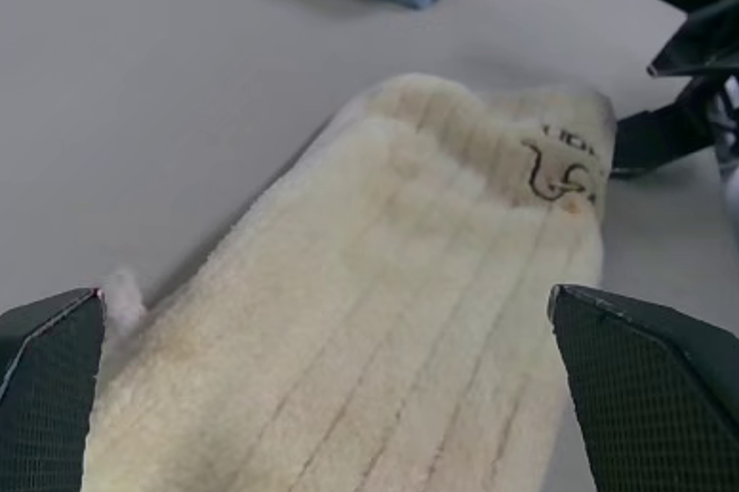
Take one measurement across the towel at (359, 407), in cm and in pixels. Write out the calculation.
Actual size ≈ 11.0 cm
Edge pixels: (134, 357), (548, 450)
Size in the image = √((548 − 134)² + (450 − 357)²) = 424 px
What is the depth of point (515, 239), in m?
0.272
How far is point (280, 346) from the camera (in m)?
0.192
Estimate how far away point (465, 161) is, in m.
0.311
